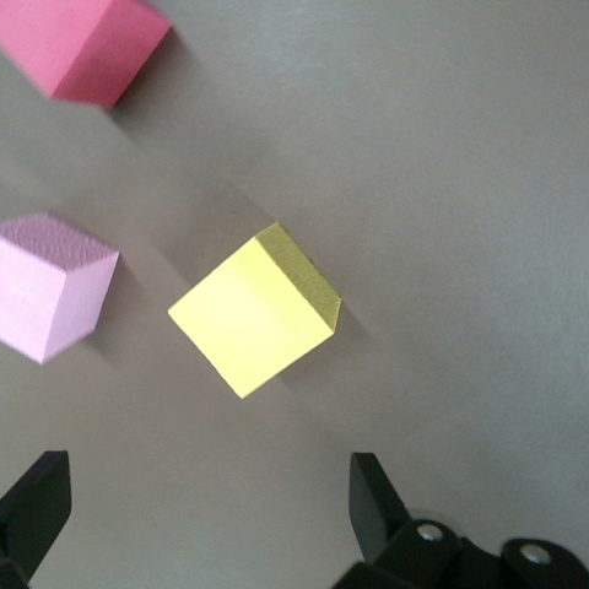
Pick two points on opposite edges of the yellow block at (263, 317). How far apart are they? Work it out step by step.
Actual span ≈ 5.9 cm
Opposite edges: (221, 265), (297, 358)
Span in the image = √((297 - 221)² + (358 - 265)²) = 120 px
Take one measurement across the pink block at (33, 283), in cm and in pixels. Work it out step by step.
Actual span ≈ 8.4 cm
Opposite edges: (3, 341), (65, 224)
Span in the image = √((65 - 3)² + (341 - 224)²) = 132 px
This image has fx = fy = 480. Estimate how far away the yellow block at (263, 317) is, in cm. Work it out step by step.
Distance = focal length × actual span / span in the image = 480 × 5.9 / 120 = 23.6 cm
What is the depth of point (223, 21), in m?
0.256
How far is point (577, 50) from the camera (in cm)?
22.0
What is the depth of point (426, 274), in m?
0.266
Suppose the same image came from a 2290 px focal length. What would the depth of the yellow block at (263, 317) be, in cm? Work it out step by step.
Distance = focal length × actual span / span in the image = 2290 × 5.9 / 120 = 112.6 cm
